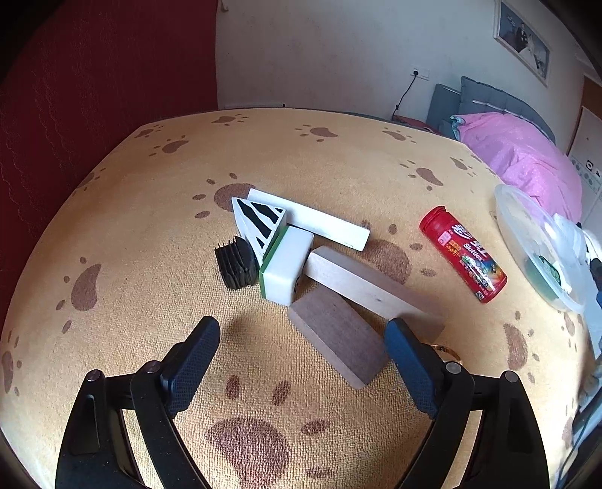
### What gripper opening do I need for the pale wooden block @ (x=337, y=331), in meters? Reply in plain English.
The width across the pale wooden block @ (x=337, y=331) works out to 0.029 meters.

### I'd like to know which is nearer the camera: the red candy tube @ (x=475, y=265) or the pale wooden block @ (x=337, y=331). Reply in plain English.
In the depth comparison of the red candy tube @ (x=475, y=265) and the pale wooden block @ (x=337, y=331), the closer one is the pale wooden block.

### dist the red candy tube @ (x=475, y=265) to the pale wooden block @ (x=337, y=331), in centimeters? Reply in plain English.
The segment joining the red candy tube @ (x=475, y=265) and the pale wooden block @ (x=337, y=331) has a length of 12.1 centimeters.

